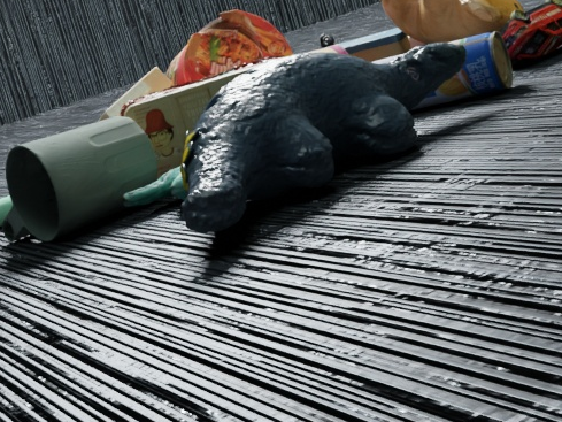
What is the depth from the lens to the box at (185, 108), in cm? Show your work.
Edge pixels: (144, 131), (251, 66)
Actual span across the line of sight ~ 11.8 cm
Span in pixels = sqrt((251 - 144)**2 + (131 - 66)**2) = 125 px
Focal length ~ 1050 px
Distance = focal length * actual span / span in pixels = 1050 * 11.8 / 125 = 99.1 cm
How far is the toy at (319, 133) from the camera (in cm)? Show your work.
Edge pixels: (182, 171), (464, 50)
Actual span across the line of sight ~ 23.2 cm
Span in pixels = sqrt((464 - 182)**2 + (171 - 50)**2) = 307 px
Distance = focal length * actual span / span in pixels = 1050 * 23.2 / 307 = 79.3 cm
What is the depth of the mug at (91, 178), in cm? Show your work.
Edge pixels: (10, 199), (156, 154)
Actual span across the line of sight ~ 13.2 cm
Span in pixels = sqrt((156 - 10)**2 + (199 - 154)**2) = 153 px
Distance = focal length * actual span / span in pixels = 1050 * 13.2 / 153 = 90.6 cm
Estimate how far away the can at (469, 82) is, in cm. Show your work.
Edge pixels: (411, 106), (512, 85)
Actual span across the line of sight ~ 9.5 cm
Span in pixels = sqrt((512 - 411)**2 + (106 - 85)**2) = 103 px
Distance = focal length * actual span / span in pixels = 1050 * 9.5 / 103 = 96.8 cm
